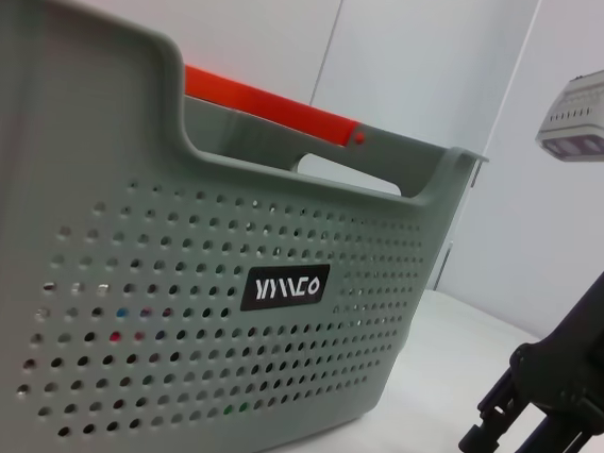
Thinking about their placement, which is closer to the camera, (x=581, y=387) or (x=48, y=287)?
(x=48, y=287)

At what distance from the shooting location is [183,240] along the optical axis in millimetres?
260

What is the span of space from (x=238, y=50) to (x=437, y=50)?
299mm

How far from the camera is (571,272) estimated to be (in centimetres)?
85.4

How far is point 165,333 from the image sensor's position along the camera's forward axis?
27.1 centimetres

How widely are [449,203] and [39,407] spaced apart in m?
0.26

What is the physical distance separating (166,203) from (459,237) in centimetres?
75.9

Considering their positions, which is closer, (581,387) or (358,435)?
(581,387)

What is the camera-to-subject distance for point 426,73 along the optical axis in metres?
0.77

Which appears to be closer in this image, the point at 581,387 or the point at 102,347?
the point at 102,347

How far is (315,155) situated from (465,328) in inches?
13.29

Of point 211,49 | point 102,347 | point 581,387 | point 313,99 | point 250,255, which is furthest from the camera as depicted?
point 313,99

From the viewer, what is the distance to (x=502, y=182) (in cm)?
91.5

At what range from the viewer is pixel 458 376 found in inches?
23.74

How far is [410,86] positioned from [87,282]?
584 millimetres

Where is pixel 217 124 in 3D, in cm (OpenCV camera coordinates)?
(-7.2, -8.6, 55.3)

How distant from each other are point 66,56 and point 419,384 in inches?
16.96

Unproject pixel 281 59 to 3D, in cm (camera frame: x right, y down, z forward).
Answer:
(-1.9, -15.4, 59.9)

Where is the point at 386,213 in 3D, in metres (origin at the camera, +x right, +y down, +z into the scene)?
(0.046, -0.007, 0.354)

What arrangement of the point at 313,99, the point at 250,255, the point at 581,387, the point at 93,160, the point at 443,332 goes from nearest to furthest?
the point at 93,160 < the point at 250,255 < the point at 581,387 < the point at 313,99 < the point at 443,332

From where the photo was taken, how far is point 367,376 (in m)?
0.41

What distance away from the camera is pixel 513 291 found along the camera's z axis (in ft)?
2.96

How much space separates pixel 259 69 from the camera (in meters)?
0.59
